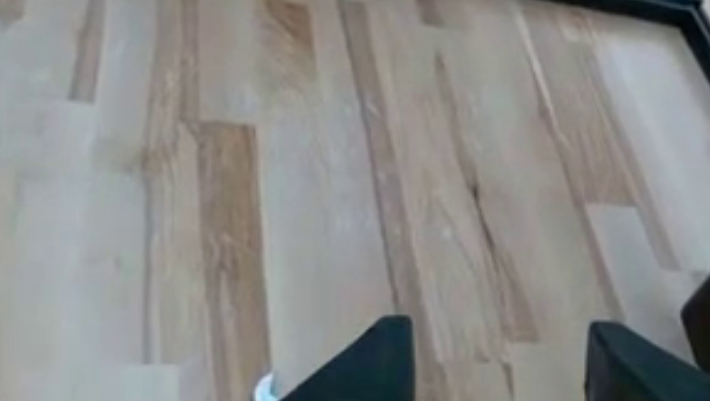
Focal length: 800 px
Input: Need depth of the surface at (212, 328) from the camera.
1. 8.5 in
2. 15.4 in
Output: 2. 15.4 in
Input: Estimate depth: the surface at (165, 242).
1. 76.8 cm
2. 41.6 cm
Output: 2. 41.6 cm
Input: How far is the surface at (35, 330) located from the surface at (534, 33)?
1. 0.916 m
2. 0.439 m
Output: 2. 0.439 m
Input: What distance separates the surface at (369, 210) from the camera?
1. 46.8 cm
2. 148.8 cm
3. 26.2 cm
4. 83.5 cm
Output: 1. 46.8 cm
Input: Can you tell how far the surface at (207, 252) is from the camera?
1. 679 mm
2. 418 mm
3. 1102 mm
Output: 2. 418 mm
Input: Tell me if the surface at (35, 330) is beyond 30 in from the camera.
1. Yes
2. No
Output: 2. No
